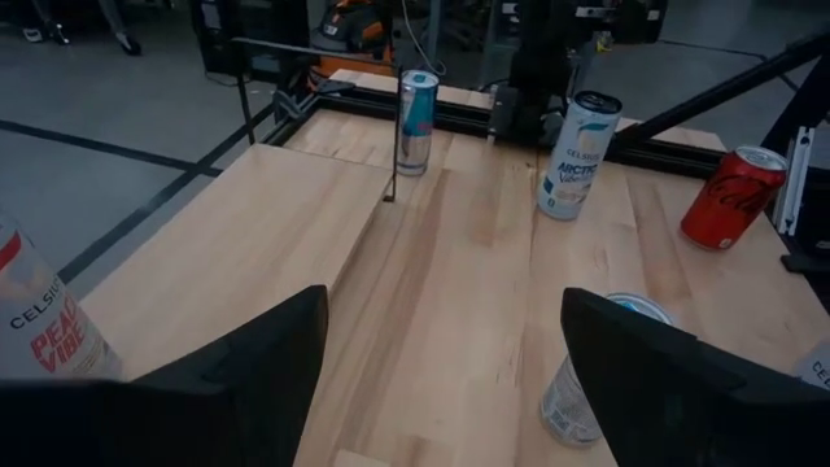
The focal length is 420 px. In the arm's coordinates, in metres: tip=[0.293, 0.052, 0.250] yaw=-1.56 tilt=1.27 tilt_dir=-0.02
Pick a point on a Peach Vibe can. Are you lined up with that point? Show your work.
Peach Vibe can: at (39, 326)
Spot straight below the gripper: below the picture
Gap right in the picture ≈ -0.221 m
Gap up in the picture ≈ 0.084 m
Picture right, in the arm's axes = (cos(yaw), sin(yaw)) = (cos(-1.56), sin(-1.56)) = (0.011, -1.000)
Picture up, in the arm's axes = (-sin(yaw), cos(yaw)) = (1.000, 0.011)
Move = gap right × picture right + gap up × picture up = -0.221 × (0.011, -1.000) + 0.084 × (1.000, 0.011) = (0.082, 0.222) m
Goal = tip + move = (0.293, 0.052) + (0.082, 0.222) = (0.375, 0.274) m
Distance to move = √(0.082² + 0.222²) = 0.237 m
Lined up (within 0.02 m)? 0.237 ≥ 0.02, so no
